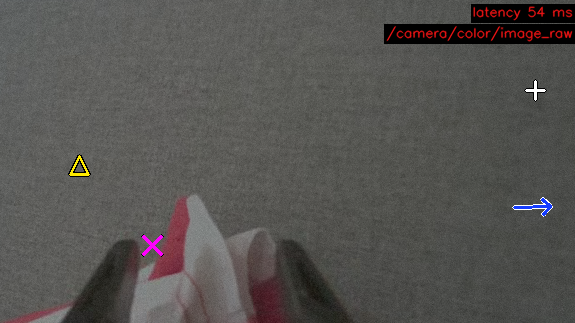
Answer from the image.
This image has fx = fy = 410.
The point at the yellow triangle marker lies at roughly 173 millimetres from the camera.
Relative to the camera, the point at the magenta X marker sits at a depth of 154 millimetres.
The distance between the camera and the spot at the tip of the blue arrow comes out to 131 millimetres.
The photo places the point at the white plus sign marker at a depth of 141 millimetres.
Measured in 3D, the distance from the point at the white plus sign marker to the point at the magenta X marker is 136 millimetres.
